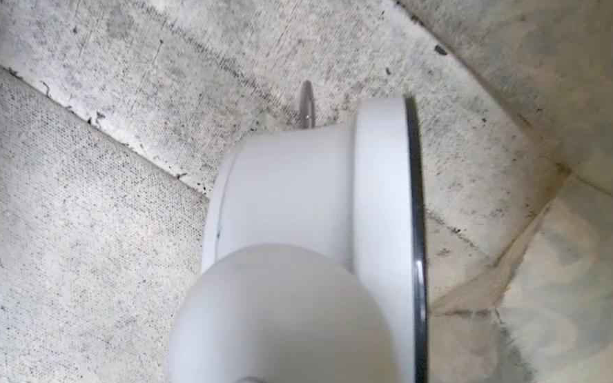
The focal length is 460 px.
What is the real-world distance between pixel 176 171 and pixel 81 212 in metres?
0.041

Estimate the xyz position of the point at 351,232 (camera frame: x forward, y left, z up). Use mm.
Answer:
(100, -9, -9)

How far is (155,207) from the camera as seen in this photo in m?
0.184

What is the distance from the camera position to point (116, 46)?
6.56 inches

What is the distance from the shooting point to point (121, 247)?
0.593 feet

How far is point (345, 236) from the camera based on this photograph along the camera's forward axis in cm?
10.0

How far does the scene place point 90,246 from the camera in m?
0.177

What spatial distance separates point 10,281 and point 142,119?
0.079m

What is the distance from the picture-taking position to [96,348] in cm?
17.7

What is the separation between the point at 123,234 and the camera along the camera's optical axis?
0.593ft

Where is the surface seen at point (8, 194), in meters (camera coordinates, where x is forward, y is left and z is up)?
(0.167, 0.115, -0.001)

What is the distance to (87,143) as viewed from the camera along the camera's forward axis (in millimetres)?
174

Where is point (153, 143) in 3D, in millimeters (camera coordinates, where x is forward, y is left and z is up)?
(179, 61, 17)

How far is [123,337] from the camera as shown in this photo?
18.1 centimetres
